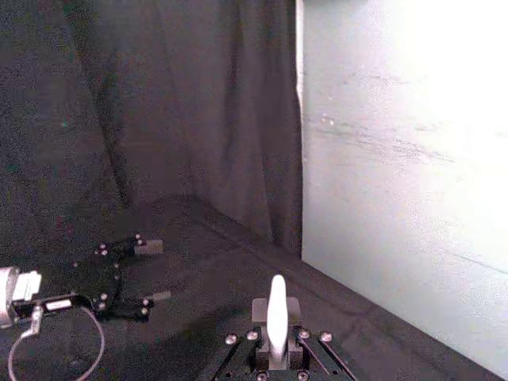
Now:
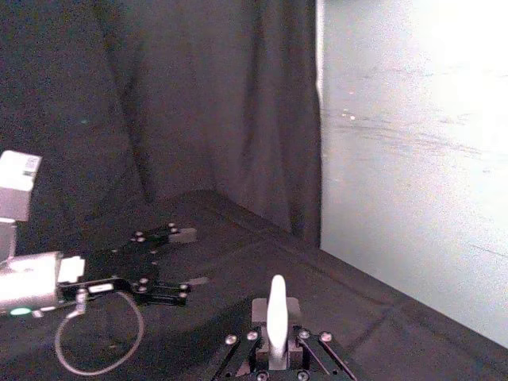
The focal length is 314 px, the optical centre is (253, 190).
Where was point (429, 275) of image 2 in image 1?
[406, 281]
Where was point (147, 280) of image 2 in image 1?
[107, 296]
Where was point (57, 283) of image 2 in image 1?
[11, 301]
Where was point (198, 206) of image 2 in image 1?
[176, 211]
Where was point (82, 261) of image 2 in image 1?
[39, 277]
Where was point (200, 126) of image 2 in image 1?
[179, 129]
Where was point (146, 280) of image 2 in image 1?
[106, 296]
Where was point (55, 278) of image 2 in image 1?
[10, 295]
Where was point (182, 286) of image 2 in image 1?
[144, 302]
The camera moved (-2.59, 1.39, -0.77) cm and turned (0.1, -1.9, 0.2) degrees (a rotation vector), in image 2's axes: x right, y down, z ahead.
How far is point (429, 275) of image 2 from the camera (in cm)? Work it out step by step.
In image 1: (406, 281)
Lens distortion: small
Corrected for the turn = (406, 281) rotated by (-0.1, 1.9, -0.2) degrees = (420, 283)
Disparity in x = 420 - 429 = -9 px, too small to triangulate
Estimated depth ≈ 72.9 cm
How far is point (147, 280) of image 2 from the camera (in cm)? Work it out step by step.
In image 1: (107, 296)
Lens distortion: small
Corrected for the turn = (107, 296) rotated by (-0.1, 1.9, -0.2) degrees = (120, 296)
Disparity in x = 120 - 147 = -27 px
Pixels from centre = 120 - 253 = -133 px
Depth = (focal length × move right - pixels from centre × move ahead) / disparity = (314 × (-2.59) - (-133) × (-0.77)) / (-27) = (-813.26 - 102.41) / (-27) = -915.67 / (-27) = 33.9 cm
